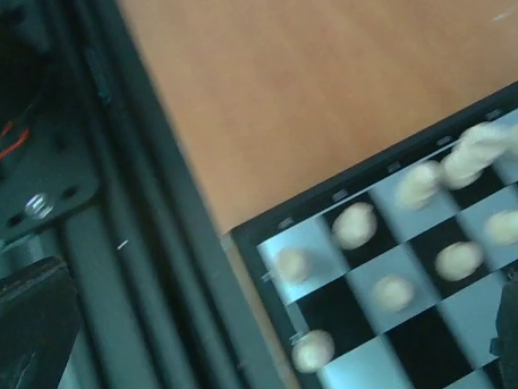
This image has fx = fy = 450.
1. is the board at x=424, y=356 on the gripper's right side
Yes.
2. how much further does the gripper need to advance to be level with the board at x=424, y=356
A rough figure will do.
3 inches.
3. I'm the arm. In my wrist camera, how far is the board at x=424, y=356 above or below where I'm pointing? A rough figure will do.
Down by 4 inches.
